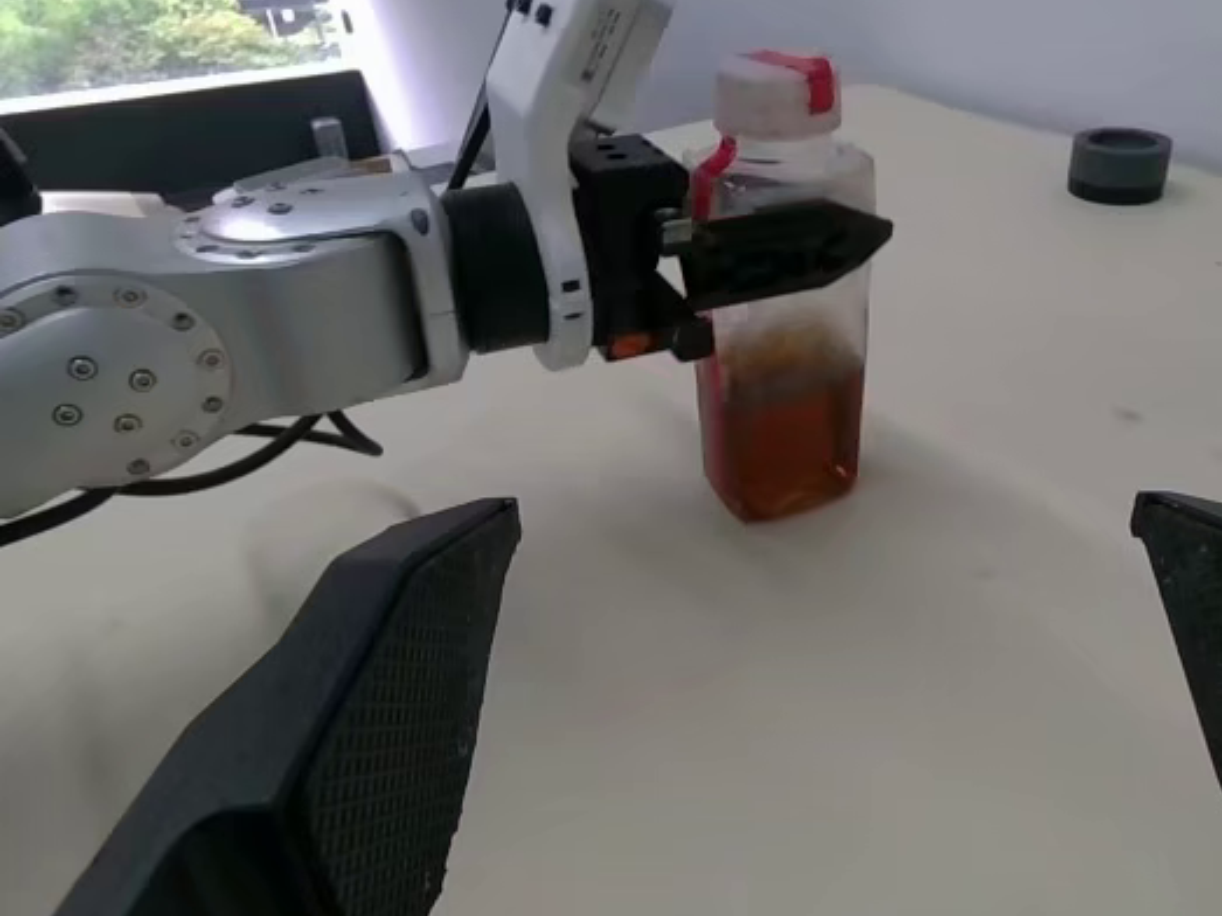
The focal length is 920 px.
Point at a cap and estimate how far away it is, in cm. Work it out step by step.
Pixel: (776, 94)
Edges: (716, 95), (839, 95)
Apparent size = 839 − 716 = 123 px
Physical size ≈ 3.6 cm
Distance = focal length × physical size ÷ apparent size = 920 × 3.6 ÷ 123 = 26.9 cm
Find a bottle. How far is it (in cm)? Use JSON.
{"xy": [781, 382], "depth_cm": 30.6}
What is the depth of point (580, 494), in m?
0.346
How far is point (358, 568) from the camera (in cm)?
7.6
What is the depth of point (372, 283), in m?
0.240
